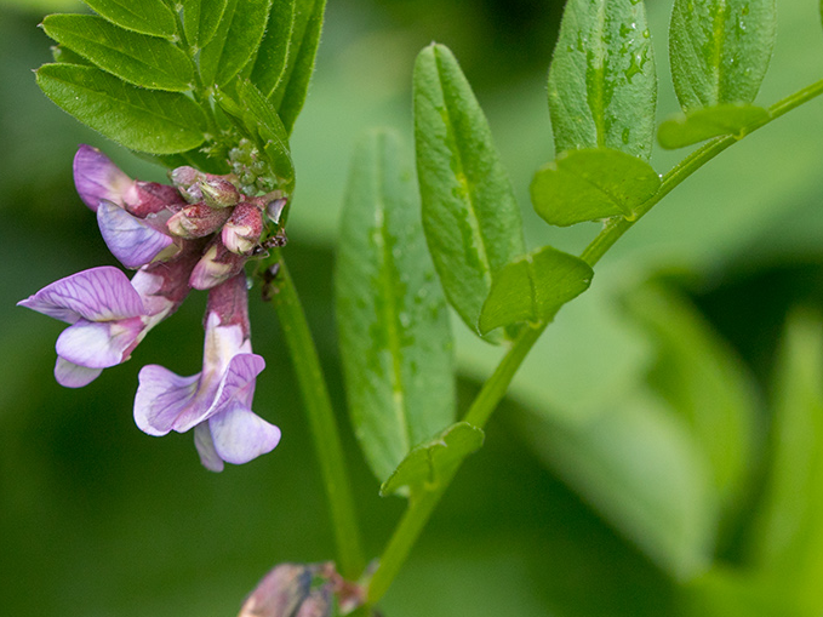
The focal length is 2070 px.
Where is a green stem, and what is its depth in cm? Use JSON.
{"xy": [336, 508], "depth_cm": 12.4}
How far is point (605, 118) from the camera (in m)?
0.129
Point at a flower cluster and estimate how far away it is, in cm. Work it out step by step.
Position in the image: (155, 289)
Endpoints: (102, 153), (213, 468)
Size in the image = √((213 - 102)² + (468 - 153)²) = 334 px
Physical size ≈ 1.9 cm
Depth = focal length × physical size / size in the image = 2070 × 1.9 / 334 = 11.8 cm
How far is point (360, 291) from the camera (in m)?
0.136
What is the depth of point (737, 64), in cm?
13.0
